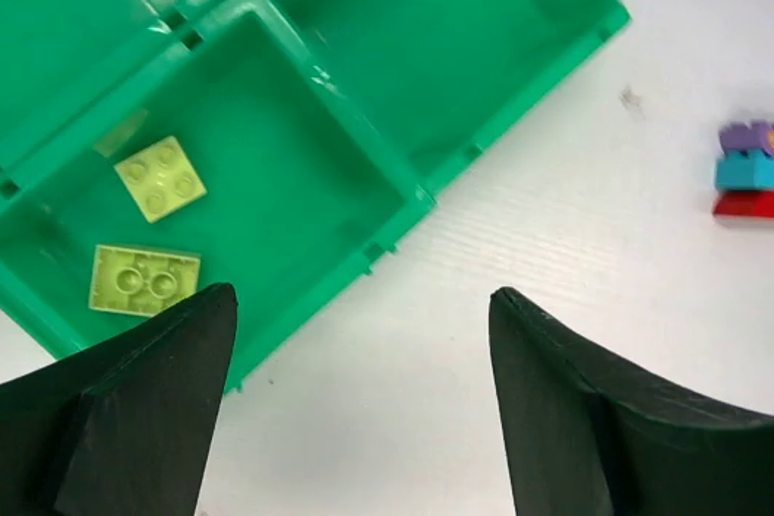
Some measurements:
**Give your best guess for how wide the pale yellow-green lego at 158,176 is.**
I'd put it at 3.1 cm.

**How far apart are the green tray at 337,41 and the pale yellow-green lego at 158,176 in real space, point to point?**
I'd say 12.0 cm.

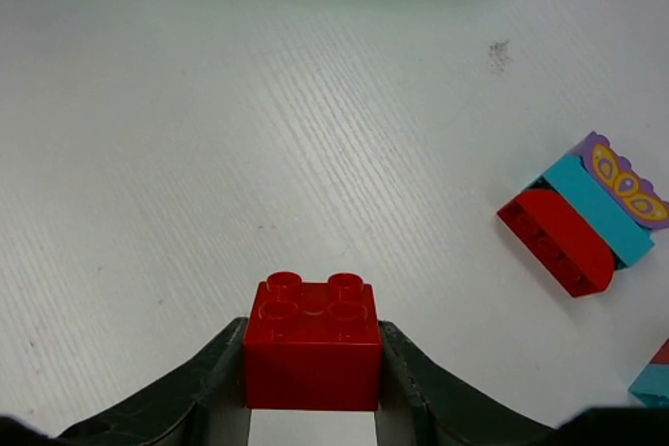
**Give your best guess for how wide the red lego at 311,336 is.**
I'd put it at 3.1 cm.

**How far apart are the red lego at 311,336 and the cyan-blue lego at 629,239 in real space, point to point?**
I'd say 21.4 cm.

